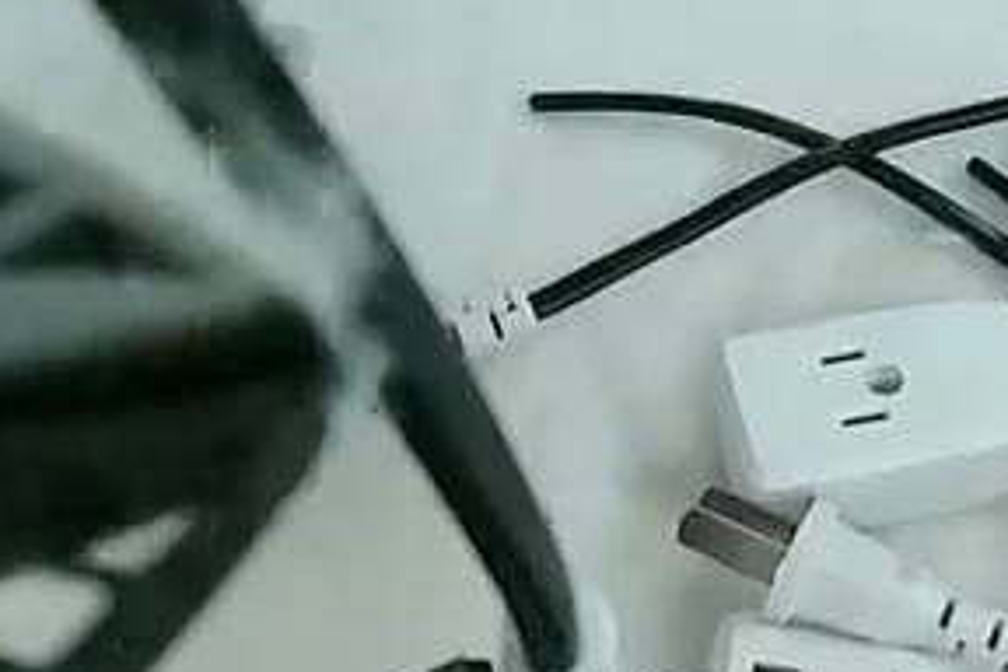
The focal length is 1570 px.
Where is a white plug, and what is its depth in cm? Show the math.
Position in the image: (918, 411)
Opposite edges: (887, 309), (923, 516)
Span in pixels = sqrt((923 - 887)^2 + (516 - 309)^2) = 210 px
True span ≈ 3.4 cm
Depth = focal length * true span / span in pixels = 1570 * 3.4 / 210 = 25.4 cm
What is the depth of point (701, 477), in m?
0.260
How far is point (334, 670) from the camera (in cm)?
24.9
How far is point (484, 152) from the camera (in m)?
0.284
